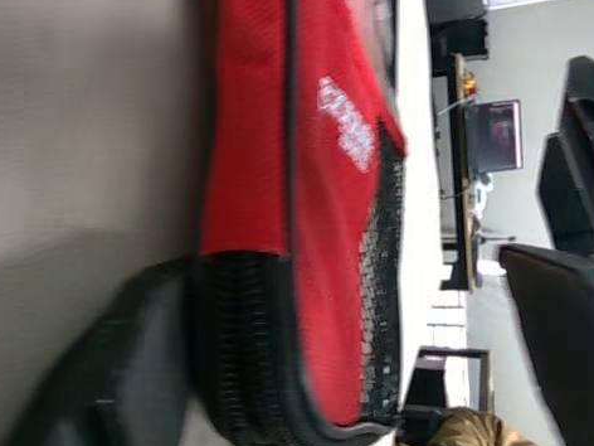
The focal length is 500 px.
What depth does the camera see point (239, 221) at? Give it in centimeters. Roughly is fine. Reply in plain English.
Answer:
From the lens, point (239, 221) is about 9 cm away.
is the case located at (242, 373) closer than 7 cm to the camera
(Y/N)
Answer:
N
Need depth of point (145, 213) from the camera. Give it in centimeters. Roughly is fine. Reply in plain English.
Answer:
Point (145, 213) lies at roughly 9 cm from the camera.
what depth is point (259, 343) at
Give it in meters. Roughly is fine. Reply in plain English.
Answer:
In this image, the depth of point (259, 343) is roughly 0.09 m.
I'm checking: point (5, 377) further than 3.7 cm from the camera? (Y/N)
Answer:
Y
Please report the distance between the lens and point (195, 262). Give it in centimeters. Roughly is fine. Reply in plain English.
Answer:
Relative to the camera, point (195, 262) sits at a depth of 9 cm.
